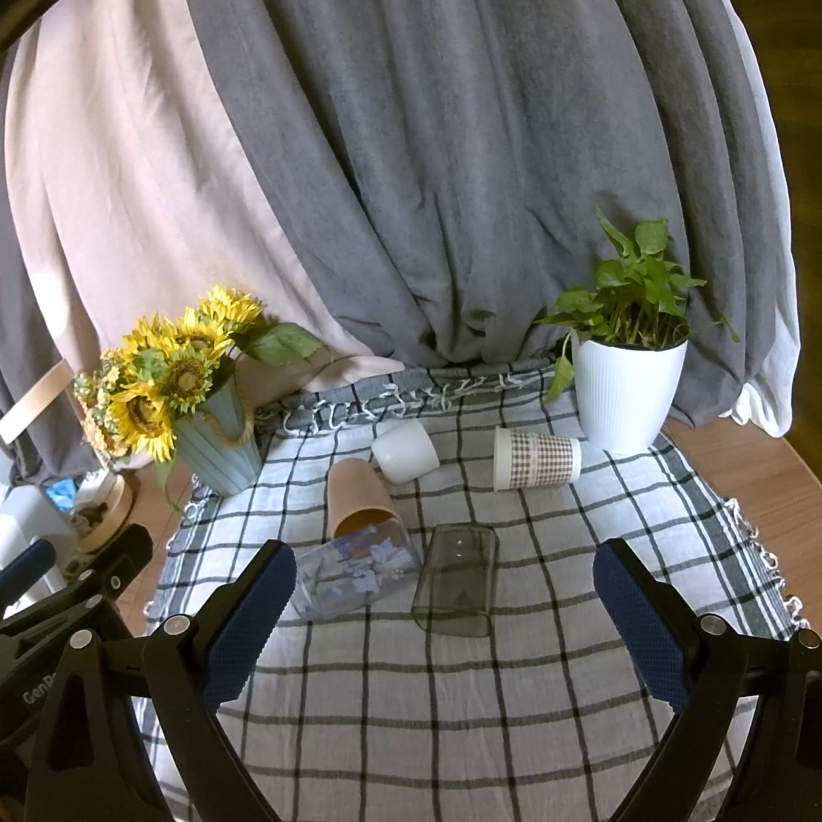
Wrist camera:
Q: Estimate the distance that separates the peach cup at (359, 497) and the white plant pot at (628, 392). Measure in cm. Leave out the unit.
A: 30.4
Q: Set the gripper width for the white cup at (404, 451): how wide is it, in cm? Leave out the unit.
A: 7.3
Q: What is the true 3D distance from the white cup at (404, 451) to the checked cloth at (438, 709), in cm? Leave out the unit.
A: 28.1
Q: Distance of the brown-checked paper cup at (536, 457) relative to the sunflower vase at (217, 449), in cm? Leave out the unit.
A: 40.1
